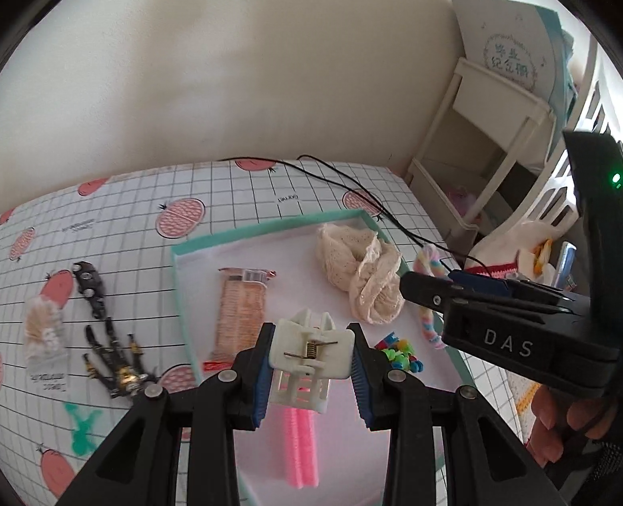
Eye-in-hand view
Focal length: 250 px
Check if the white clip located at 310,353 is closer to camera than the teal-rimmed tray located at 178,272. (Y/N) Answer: Y
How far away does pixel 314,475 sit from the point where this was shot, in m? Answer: 0.128m
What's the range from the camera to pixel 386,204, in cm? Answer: 37.6cm
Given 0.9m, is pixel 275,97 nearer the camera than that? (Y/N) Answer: Y
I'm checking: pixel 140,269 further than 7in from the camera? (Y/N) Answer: Y
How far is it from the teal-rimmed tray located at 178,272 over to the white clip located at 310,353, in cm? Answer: 18.0cm
